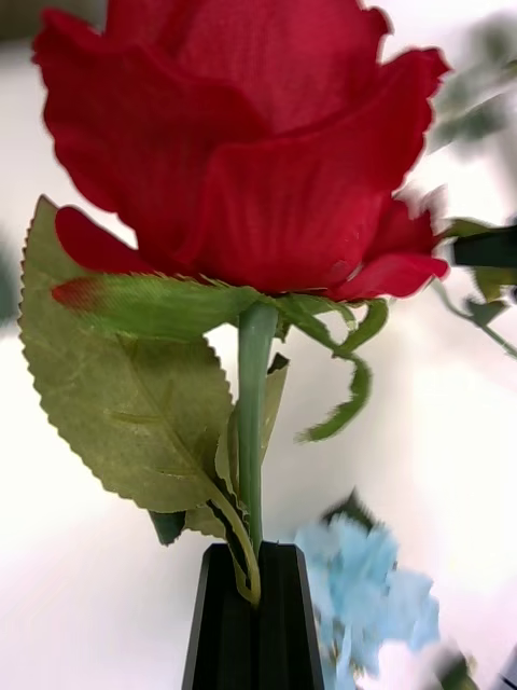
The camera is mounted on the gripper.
Is the surface at x=290, y=390 nearer to the point the photo was taken from than the surface at x=501, y=475? (Y/N)
Answer: Y.
Which has the lower depth value, the surface at x=425, y=178 or the surface at x=275, y=520? Reply in plain English.
Answer: Looks like the surface at x=275, y=520.
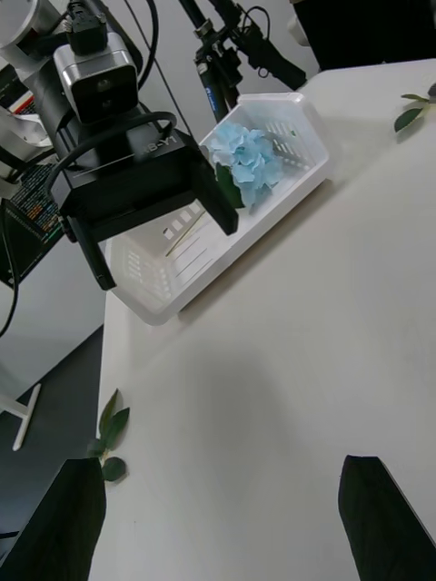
Is the surface at x=387, y=297 nearer to the point the photo was taken from than the blue flower @ x=248, y=156? (Y/N)
Answer: Y.
Which has the lower depth value, the surface at x=372, y=349 or the surface at x=36, y=397? Reply in plain English.
Answer: Looks like the surface at x=372, y=349.
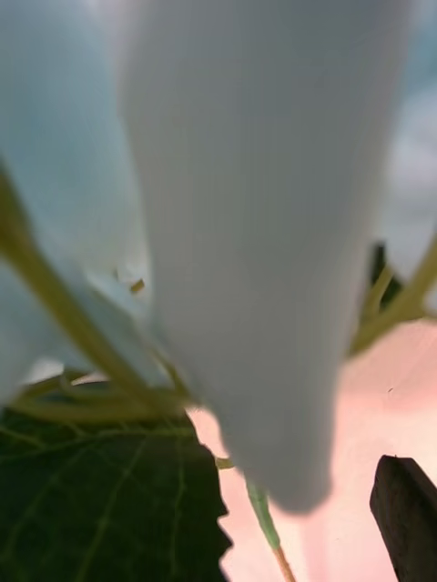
Is the surface at x=404, y=384 nearer to the point the photo was taken from than the surface at x=312, y=572? (Y/N)
Answer: Y.
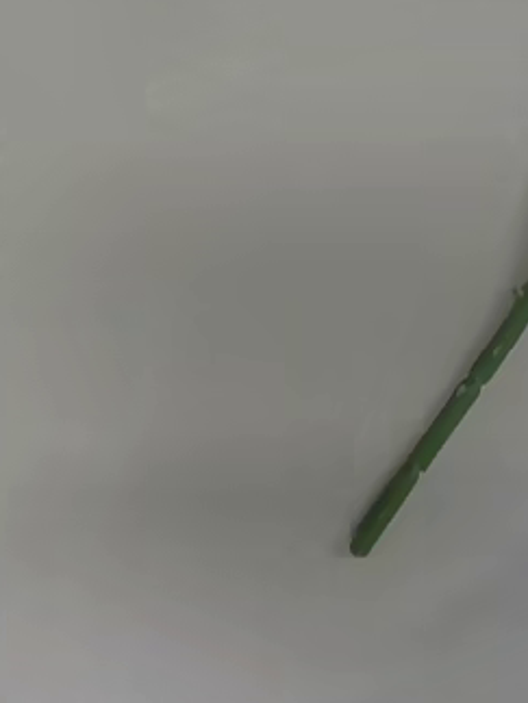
Is the surface at x=468, y=606 nearer to the point the photo was taken from than the rose stem @ x=522, y=326? (Y/N)
Answer: N.
